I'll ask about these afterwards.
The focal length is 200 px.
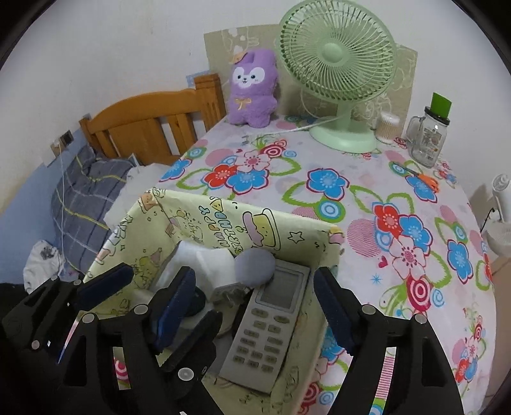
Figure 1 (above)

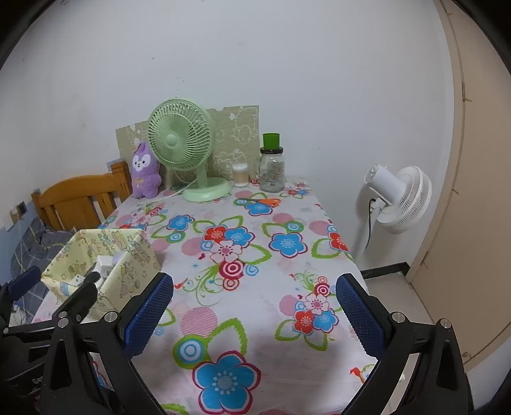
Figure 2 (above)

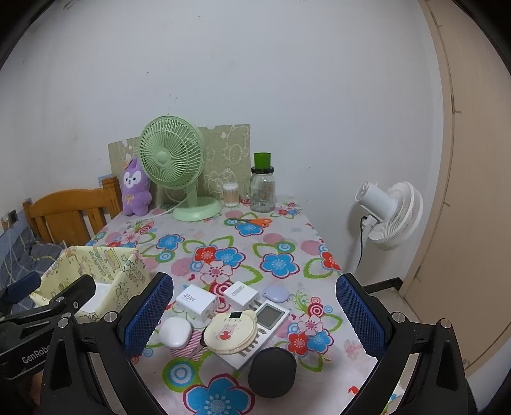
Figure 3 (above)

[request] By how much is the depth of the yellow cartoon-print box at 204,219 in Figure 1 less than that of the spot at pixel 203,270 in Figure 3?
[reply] 7.8 in
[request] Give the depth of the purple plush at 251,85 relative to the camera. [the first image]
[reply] 15.8 in
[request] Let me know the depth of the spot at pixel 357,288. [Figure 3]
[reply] 3.4 in
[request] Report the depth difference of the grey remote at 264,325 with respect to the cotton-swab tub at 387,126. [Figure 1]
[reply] -8.9 in
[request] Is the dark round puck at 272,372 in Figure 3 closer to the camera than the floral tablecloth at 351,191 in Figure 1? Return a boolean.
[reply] true
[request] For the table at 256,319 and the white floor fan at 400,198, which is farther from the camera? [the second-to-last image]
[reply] the white floor fan
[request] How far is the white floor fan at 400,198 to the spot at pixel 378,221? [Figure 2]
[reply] 5.2 in
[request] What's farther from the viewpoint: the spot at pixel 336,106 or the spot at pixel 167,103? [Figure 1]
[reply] the spot at pixel 167,103
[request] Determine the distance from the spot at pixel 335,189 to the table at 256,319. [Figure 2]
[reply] 26.9 in
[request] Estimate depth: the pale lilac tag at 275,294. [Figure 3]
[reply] 12.5 in
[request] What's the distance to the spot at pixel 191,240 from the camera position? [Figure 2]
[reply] 17.0 in
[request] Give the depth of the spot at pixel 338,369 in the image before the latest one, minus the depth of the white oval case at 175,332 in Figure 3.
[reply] -2.0 in
